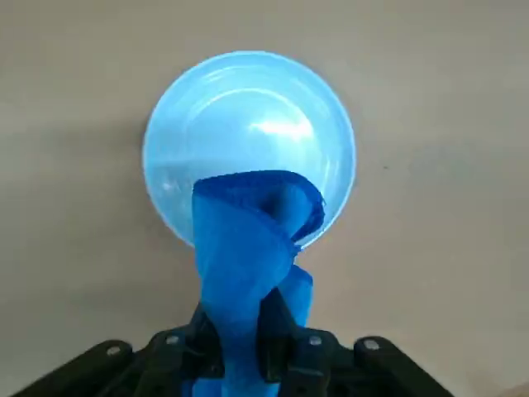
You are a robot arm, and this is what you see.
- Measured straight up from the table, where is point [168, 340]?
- approx. 0.230 meters
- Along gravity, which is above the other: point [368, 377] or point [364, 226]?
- point [368, 377]
